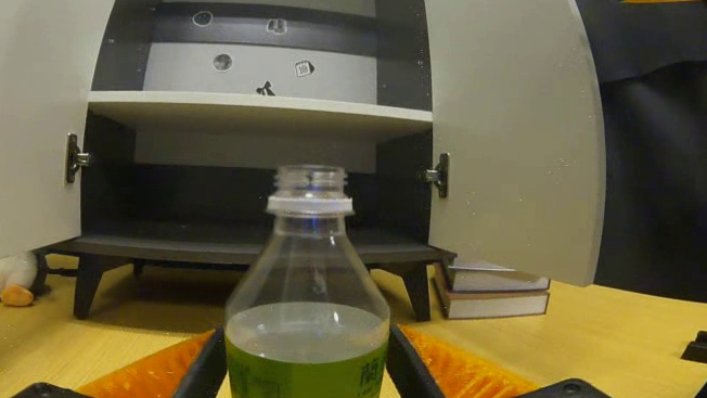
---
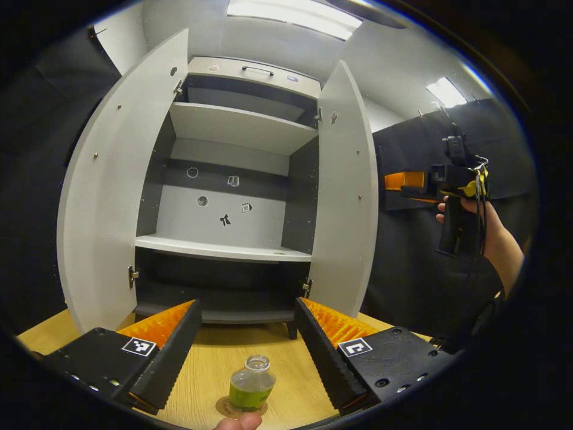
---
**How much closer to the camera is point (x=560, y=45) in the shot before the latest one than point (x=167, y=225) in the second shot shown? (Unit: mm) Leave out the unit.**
337

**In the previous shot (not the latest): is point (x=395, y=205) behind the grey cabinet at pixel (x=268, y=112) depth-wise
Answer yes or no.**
yes

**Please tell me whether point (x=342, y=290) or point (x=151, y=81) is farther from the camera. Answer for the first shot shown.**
point (x=151, y=81)

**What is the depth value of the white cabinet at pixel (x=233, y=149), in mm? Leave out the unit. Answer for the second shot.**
665

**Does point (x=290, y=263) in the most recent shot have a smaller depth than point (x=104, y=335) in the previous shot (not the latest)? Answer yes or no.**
no

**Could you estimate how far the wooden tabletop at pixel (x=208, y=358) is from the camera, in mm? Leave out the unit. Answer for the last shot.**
323

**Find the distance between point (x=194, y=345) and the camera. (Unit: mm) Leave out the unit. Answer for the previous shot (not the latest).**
124

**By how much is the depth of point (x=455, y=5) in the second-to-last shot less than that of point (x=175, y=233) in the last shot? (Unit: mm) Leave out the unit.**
215

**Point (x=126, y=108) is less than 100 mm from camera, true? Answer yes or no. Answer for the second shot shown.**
no

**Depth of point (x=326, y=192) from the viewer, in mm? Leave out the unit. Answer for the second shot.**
484

